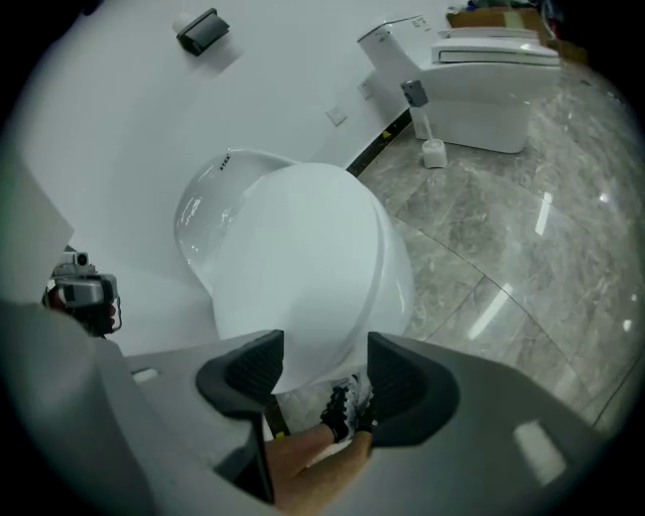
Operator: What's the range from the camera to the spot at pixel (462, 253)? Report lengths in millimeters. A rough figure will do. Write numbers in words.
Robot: Three hundred eighty-two millimetres.
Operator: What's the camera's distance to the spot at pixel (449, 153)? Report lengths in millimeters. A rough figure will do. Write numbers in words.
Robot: Five hundred thirteen millimetres.
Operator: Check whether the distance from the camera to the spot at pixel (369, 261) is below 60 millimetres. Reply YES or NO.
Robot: NO.
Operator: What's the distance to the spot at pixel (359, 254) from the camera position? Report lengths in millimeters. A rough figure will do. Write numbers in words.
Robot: One hundred eighteen millimetres.
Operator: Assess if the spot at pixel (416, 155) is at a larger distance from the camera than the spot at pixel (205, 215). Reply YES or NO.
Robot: YES.
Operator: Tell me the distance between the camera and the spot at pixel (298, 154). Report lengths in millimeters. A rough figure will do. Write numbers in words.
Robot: Six hundred sixty-three millimetres.
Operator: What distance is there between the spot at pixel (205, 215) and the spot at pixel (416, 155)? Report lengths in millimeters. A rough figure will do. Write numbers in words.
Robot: Nine hundred seventy-seven millimetres.
